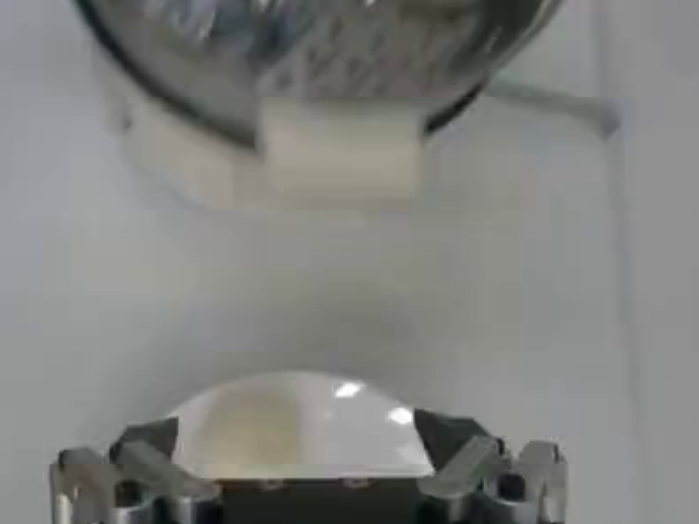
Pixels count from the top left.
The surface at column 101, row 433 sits 0.40 meters from the camera.
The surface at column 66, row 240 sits 0.43 meters from the camera.
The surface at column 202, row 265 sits 0.45 meters from the camera.
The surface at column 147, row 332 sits 0.43 meters from the camera.
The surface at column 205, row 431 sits 0.41 meters from the camera.
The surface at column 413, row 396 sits 0.48 meters from the camera.
